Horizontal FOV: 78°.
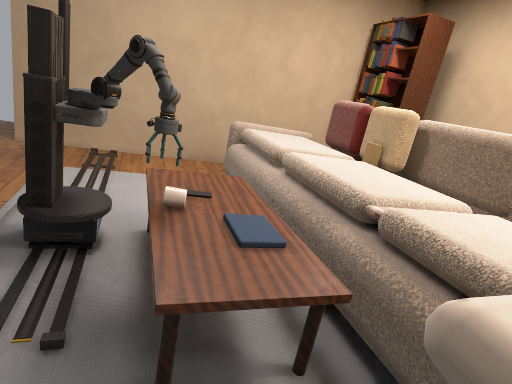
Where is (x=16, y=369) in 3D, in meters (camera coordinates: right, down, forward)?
(-0.750, 0.556, 0.993)

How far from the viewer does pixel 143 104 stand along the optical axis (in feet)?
12.291

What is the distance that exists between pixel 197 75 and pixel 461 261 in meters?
3.523

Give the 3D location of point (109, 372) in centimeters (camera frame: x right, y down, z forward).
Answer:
(-48.2, 59.4, 104.4)

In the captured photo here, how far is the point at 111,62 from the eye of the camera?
3.498 metres

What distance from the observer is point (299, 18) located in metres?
3.991

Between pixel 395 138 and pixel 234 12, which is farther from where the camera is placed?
pixel 234 12

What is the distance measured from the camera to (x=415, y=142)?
8.265 feet

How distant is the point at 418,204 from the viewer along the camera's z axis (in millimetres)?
1586

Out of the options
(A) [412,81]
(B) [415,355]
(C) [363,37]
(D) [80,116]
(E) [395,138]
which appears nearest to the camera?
(B) [415,355]

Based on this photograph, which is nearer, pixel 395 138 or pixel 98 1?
pixel 395 138

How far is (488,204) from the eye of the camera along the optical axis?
197.6 centimetres

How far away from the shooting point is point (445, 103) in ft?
13.300

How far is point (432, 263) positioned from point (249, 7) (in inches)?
144.28

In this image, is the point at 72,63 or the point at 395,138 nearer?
the point at 395,138

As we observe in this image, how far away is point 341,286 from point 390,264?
27.9 cm

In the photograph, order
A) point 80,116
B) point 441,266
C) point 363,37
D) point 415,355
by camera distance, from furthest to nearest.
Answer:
point 363,37
point 80,116
point 441,266
point 415,355

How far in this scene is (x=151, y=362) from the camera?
1111mm

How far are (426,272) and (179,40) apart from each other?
3.535 metres

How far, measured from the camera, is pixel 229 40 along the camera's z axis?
3813 mm

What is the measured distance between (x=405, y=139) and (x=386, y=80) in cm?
196.0

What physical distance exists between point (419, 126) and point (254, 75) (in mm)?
2246

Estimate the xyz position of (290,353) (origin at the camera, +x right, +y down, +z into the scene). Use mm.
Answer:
(139, 649, 1274)
